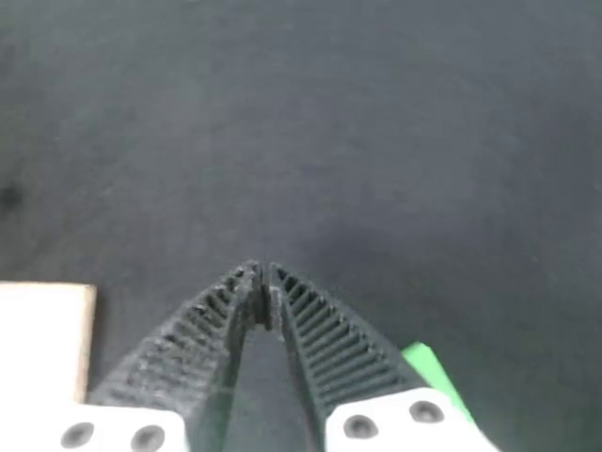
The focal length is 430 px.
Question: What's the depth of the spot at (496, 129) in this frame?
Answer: About 172 millimeters.

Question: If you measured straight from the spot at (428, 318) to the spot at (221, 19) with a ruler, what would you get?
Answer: About 146 millimeters.

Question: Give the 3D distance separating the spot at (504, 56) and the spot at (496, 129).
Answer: About 32 millimeters.

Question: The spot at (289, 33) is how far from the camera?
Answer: About 178 millimeters.

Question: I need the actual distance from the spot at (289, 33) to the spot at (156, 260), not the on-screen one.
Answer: About 106 millimeters.

